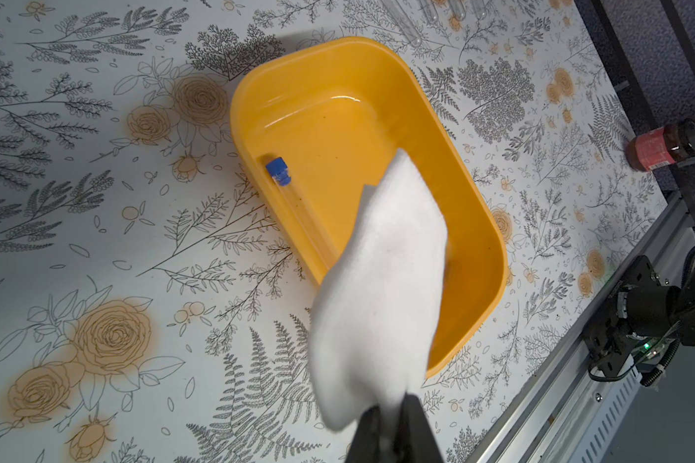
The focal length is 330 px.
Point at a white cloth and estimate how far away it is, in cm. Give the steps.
Pixel: (398, 243)
Endpoints: (349, 423), (411, 159)
Size in pixels = √((411 - 349)² + (423 - 159)²) = 271 px
Physical size ≈ 8.1 cm
Distance from the camera = focal length × physical size / size in pixels = 330 × 8.1 / 271 = 9.9 cm
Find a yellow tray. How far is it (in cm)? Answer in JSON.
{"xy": [331, 105], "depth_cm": 32.1}
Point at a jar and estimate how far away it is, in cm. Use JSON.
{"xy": [668, 144], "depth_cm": 51.2}
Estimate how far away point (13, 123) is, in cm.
21.5
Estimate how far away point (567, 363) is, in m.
0.41
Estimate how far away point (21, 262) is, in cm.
20.5
